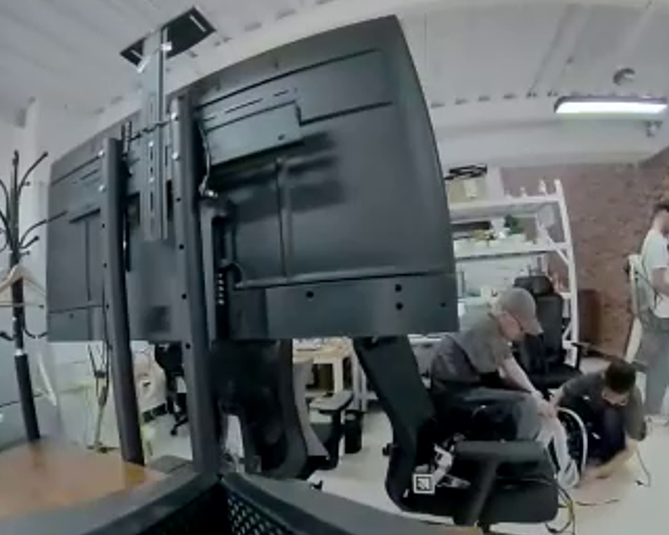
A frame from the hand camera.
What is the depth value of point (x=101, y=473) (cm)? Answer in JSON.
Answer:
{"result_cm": 41.5}
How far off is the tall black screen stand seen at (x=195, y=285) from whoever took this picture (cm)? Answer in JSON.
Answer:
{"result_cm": 50.5}
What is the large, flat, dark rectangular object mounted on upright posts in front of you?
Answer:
It is a large screen seen from behind.
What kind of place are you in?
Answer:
You are in an indoor workshop or office space with white shelving and a brick wall.
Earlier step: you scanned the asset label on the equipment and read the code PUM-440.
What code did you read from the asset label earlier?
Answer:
The code you read from the asset label was PUM-440.
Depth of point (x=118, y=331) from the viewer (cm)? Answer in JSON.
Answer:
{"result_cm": 52.5}
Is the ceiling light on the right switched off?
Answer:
No, it is lit.
